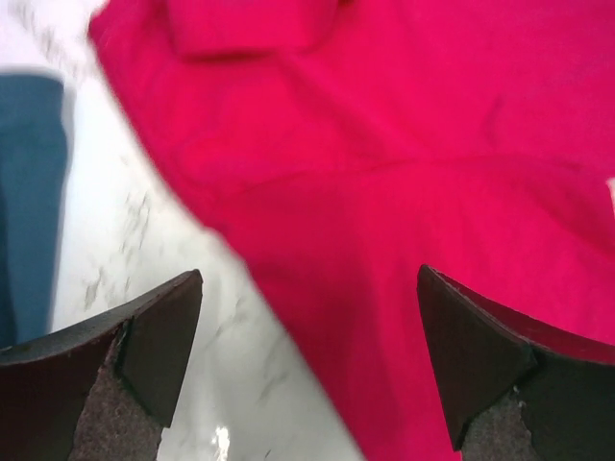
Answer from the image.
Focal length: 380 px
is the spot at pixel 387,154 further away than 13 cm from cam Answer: Yes.
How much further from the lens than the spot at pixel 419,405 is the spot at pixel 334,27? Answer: About 8.0 cm.
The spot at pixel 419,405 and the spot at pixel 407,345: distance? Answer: About 2.6 cm.
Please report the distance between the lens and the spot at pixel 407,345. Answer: About 17.3 cm.
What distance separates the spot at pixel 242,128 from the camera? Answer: About 20.7 cm.
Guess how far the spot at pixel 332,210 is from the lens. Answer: About 19.3 cm.
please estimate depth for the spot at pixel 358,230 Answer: About 19.2 cm.
